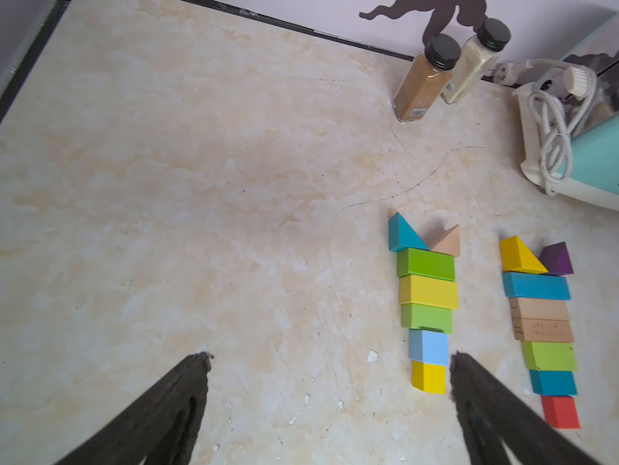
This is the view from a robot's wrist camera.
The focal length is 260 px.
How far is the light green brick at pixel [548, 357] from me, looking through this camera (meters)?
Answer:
Approximately 0.30 m.
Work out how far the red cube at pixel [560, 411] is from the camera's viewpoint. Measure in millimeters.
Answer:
It's 287 mm away.
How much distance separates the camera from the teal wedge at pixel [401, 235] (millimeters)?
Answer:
305 mm from the camera.
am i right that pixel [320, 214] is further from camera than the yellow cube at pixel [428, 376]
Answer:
Yep
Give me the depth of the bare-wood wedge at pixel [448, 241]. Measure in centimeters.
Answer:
The camera is 31 cm from the bare-wood wedge at pixel [448, 241].
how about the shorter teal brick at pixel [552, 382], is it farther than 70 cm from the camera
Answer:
Nope
